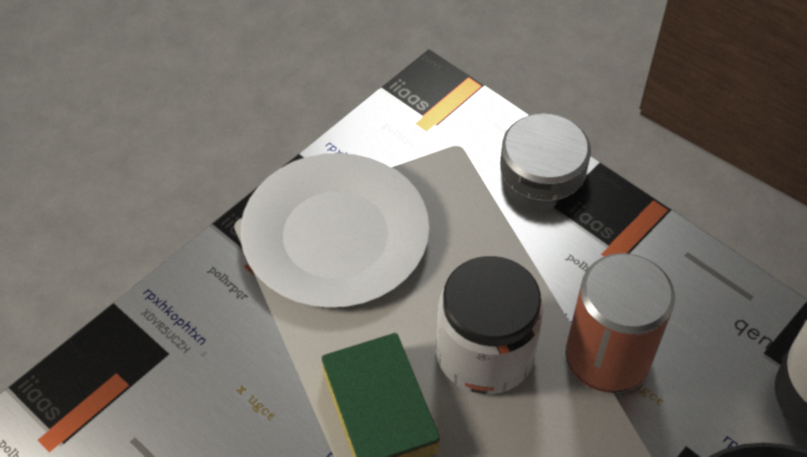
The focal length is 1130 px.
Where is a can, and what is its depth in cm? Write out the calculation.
Location: (544, 156)
Endpoints: (501, 150), (588, 163)
Apparent size = sqrt((588 - 501)^2 + (163 - 150)^2) = 88 px
True size: about 8.2 cm
Distance = focal length * true size / apparent size = 1130 * 8.2 / 88 = 105.3 cm
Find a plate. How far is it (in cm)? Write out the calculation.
Location: (334, 229)
Endpoints: (240, 235), (429, 224)
Apparent size = sqrt((429 - 240)^2 + (235 - 224)^2) = 189 px
True size: about 17.2 cm
Distance = focal length * true size / apparent size = 1130 * 17.2 / 189 = 102.8 cm
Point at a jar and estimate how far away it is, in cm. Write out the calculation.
Location: (488, 325)
Endpoints: (486, 394), (493, 256)
Apparent size = sqrt((493 - 486)^2 + (394 - 256)^2) = 138 px
True size: about 11.7 cm
Distance = focal length * true size / apparent size = 1130 * 11.7 / 138 = 95.8 cm
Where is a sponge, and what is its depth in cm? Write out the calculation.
Location: (380, 400)
Endpoints: (340, 418), (420, 390)
Apparent size = sqrt((420 - 340)^2 + (418 - 390)^2) = 85 px
True size: about 6.9 cm
Distance = focal length * true size / apparent size = 1130 * 6.9 / 85 = 91.7 cm
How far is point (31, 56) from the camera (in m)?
2.40
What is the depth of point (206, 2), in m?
2.50
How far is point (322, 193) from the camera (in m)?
1.07
